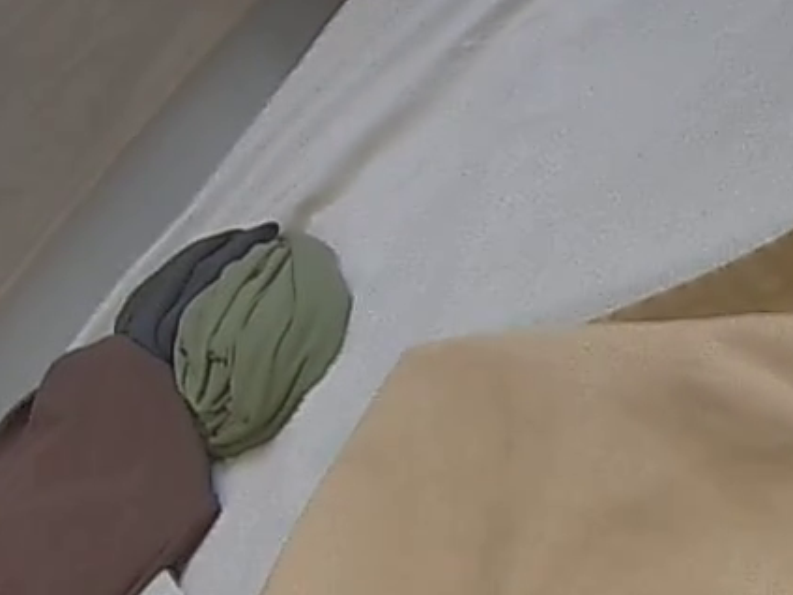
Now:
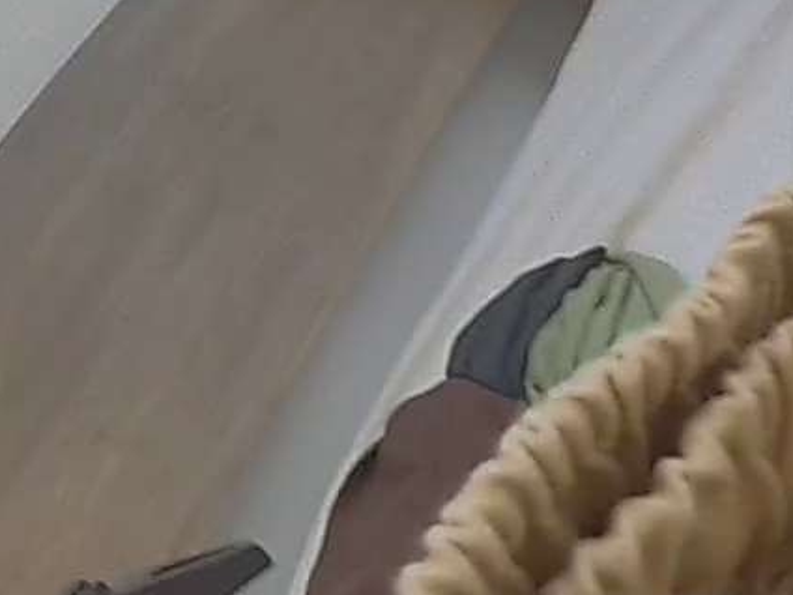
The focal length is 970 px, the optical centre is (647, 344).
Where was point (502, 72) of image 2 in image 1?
[252, 42]
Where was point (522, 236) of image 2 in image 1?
[219, 207]
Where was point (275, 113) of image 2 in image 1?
[14, 48]
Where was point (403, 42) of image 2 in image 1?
out of view
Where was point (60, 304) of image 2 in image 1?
out of view
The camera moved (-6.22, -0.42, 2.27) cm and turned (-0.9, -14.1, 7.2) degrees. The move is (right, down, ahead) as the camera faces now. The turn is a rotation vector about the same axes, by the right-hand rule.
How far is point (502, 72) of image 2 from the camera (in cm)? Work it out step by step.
Same point in image 1: (252, 42)
Lens distortion: too large to triangulate
Depth by eye ≈ 121.0 cm
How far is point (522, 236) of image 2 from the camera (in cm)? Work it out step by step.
Same point in image 1: (219, 207)
Lens distortion: too large to triangulate
Depth by eye ≈ 84.7 cm
